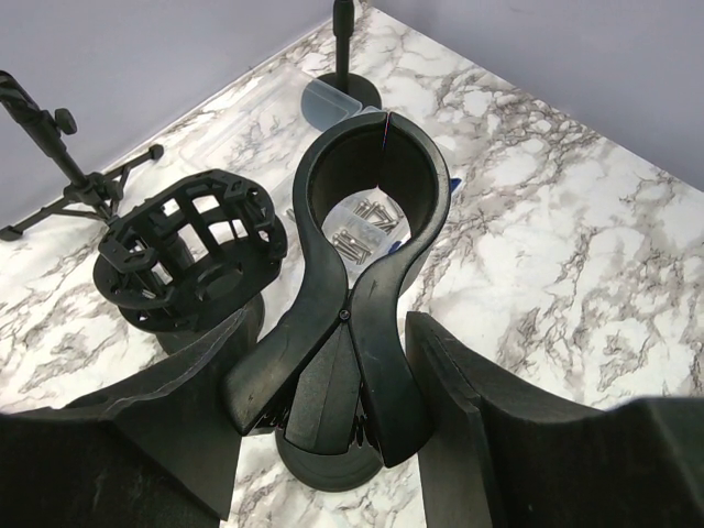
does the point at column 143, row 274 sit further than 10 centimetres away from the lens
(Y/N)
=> Y.
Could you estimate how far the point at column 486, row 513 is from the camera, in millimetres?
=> About 68 millimetres.
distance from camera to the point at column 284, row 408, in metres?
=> About 0.105 metres.
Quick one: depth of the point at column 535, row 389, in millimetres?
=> About 81 millimetres.
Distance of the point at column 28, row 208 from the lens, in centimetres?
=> About 48.7 centimetres.
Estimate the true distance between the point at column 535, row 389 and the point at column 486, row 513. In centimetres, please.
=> About 2.5 centimetres.
